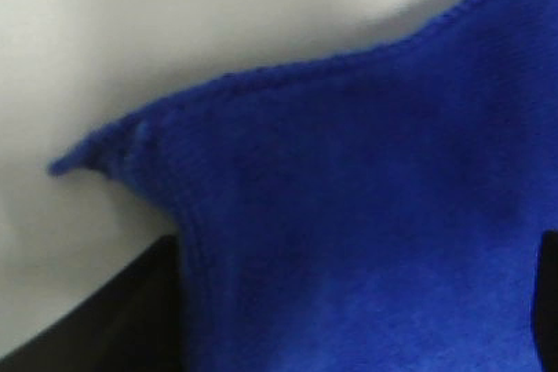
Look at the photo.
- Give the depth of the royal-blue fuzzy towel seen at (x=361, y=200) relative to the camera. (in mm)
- Roughly 122 mm
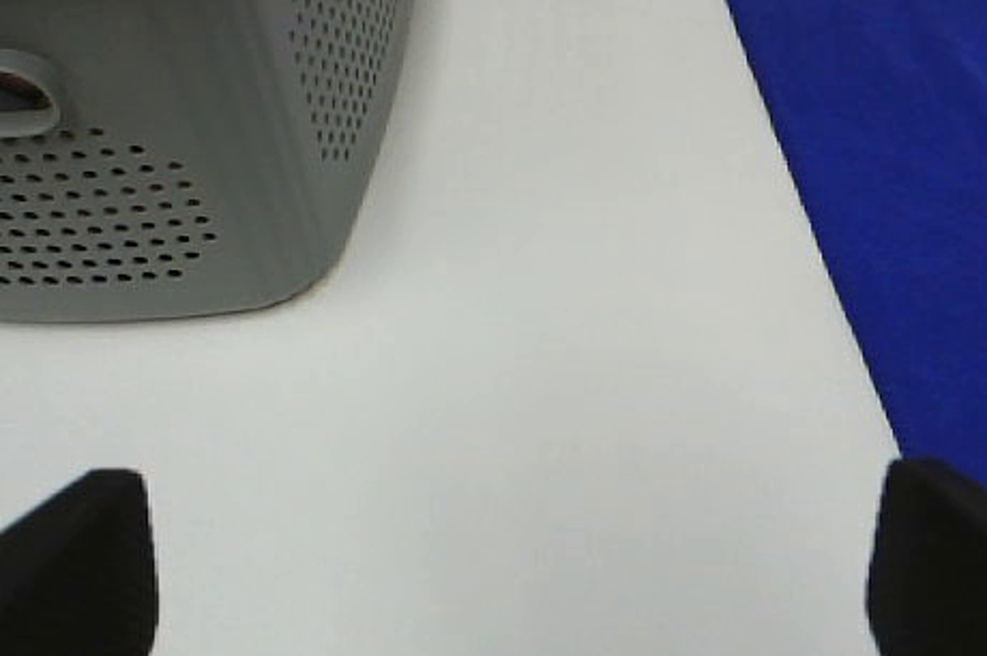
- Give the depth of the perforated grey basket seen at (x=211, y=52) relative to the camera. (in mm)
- Roughly 354 mm
